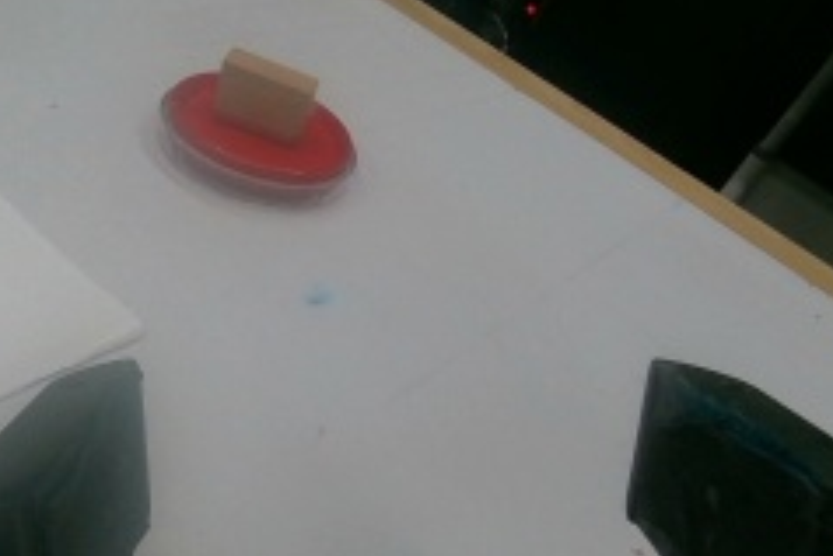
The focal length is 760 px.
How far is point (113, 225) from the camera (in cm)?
25.3
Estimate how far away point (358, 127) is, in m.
0.359
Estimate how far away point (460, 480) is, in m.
0.222
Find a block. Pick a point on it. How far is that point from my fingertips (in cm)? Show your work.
Where the fingertips would meet: at (391, 432), depth: about 11.2 cm
Block: at (267, 89), depth: about 28.3 cm
Ahead = object depth - fingertip depth = 28.3 - 11.2 = 17.1 cm
Right of the fingertips: about -3.2 cm
Down from the fingertips: about -11.8 cm
Total distance = sqrt(ahead^2 + right^2 + down^2) = sqrt(17.1^2 + (-3.2)^2 + (-11.8)^2) = 21.0 cm
